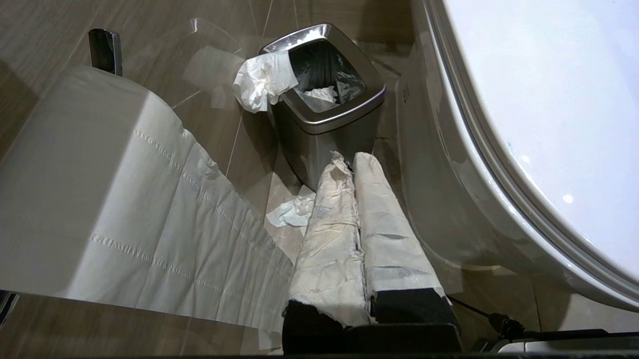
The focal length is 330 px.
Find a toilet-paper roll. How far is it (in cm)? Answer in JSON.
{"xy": [75, 199], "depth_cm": 13.5}
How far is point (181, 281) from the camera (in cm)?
19.8
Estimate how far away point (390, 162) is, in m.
0.823
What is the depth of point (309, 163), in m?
0.658
